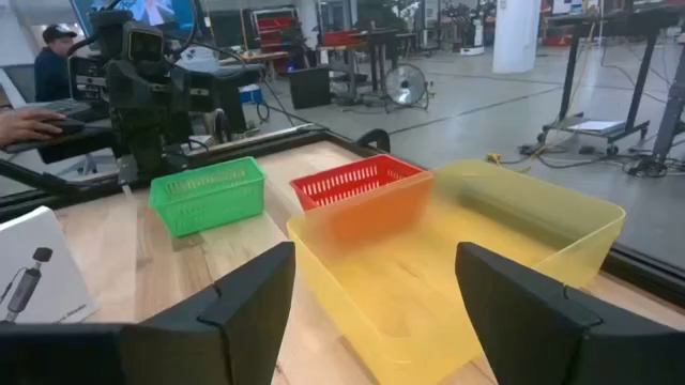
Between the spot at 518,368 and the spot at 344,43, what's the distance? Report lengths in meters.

4.898 meters

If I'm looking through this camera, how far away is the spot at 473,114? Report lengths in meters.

3.896 meters

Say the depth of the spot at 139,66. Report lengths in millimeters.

498 millimeters

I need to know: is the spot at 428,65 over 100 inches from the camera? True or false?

true

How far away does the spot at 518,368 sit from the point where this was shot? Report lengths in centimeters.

7.5 centimeters

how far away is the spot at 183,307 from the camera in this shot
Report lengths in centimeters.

6.4 centimeters

